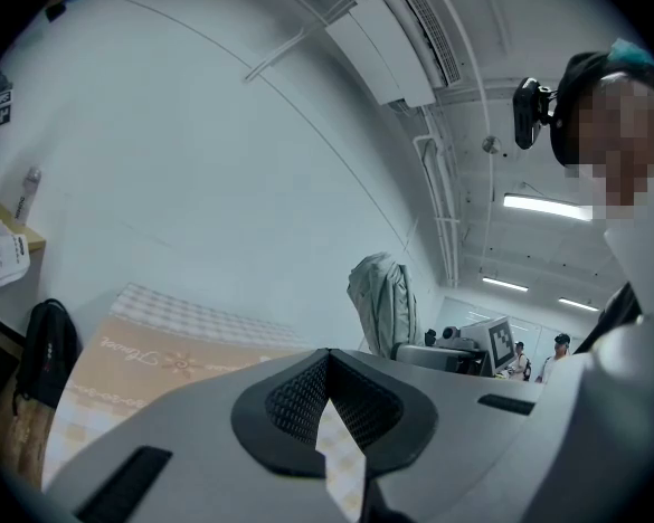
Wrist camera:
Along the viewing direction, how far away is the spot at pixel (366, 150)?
Approx. 55.4 inches.
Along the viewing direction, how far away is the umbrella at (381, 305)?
Approx. 7.1 inches.
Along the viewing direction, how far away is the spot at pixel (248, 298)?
Approx. 37.9 inches.
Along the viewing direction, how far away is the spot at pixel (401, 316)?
Approx. 6.8 inches.
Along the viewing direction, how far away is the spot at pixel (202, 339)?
Approx. 19.5 inches.
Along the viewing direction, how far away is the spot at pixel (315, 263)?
Approx. 49.9 inches.
